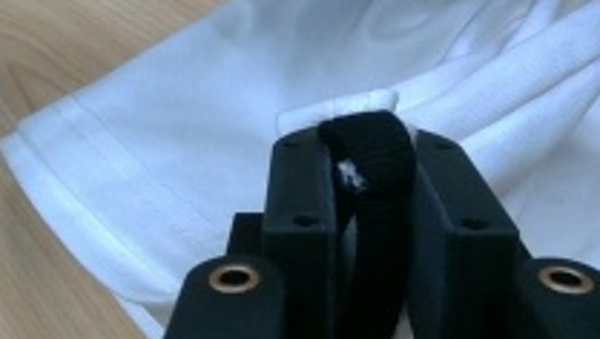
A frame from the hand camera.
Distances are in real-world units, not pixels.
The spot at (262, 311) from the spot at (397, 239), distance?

Around 3.2 centimeters, point to point.

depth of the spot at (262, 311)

Roughly 6.5 centimeters from the viewpoint.

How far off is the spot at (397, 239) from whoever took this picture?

9.1 centimeters.

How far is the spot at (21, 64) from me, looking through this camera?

Roughly 26.1 centimeters from the viewpoint.

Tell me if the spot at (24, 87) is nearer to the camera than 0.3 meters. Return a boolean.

True

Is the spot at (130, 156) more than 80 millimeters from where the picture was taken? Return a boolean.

True

